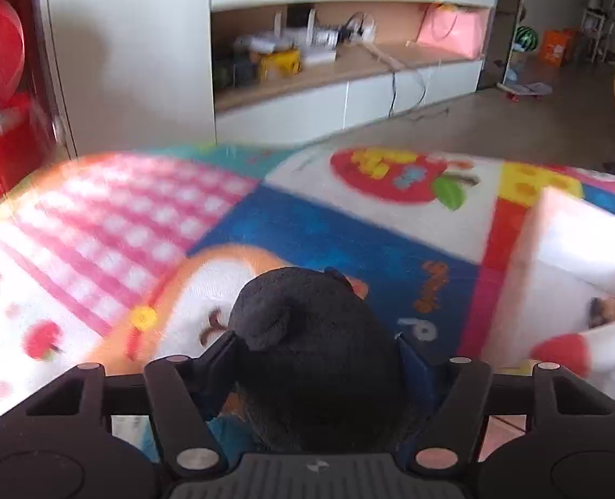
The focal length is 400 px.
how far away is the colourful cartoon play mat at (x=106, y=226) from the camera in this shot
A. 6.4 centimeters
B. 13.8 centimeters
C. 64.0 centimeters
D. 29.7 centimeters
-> D
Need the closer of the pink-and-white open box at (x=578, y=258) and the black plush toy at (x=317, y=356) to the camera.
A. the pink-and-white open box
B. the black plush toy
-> B
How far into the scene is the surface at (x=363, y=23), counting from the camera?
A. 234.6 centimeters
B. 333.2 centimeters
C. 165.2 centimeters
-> C
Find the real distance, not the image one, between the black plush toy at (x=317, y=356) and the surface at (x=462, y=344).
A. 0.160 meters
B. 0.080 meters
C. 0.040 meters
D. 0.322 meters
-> A
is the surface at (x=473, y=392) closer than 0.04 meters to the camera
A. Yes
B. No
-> B
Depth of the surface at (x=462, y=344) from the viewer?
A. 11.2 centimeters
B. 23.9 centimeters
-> B
